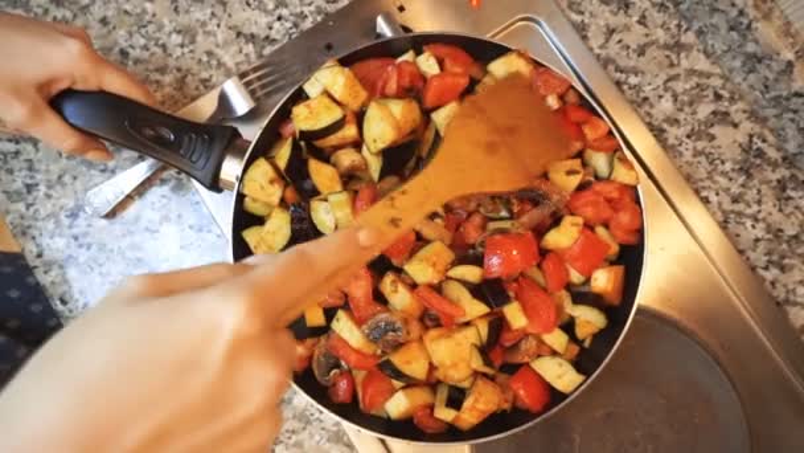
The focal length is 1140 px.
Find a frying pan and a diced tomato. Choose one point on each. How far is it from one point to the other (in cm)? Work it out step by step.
Frying pan: at (236, 156), depth ≈ 77.3 cm
Diced tomato: at (537, 306), depth ≈ 76.0 cm
Offset across the image ≈ 22.7 cm
Depth offset = 77.3 - 76.0 = 1.3 cm
Straight-line distance = √(offset across the image² + depth offset²) = √(22.7² + 1.3²) = 22.7 cm
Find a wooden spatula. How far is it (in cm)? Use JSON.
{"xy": [471, 160], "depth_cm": 73.6}
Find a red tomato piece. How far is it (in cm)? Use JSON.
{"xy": [362, 297], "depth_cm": 75.3}
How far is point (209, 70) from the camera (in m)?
0.857
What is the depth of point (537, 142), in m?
0.751
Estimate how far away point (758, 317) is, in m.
0.822
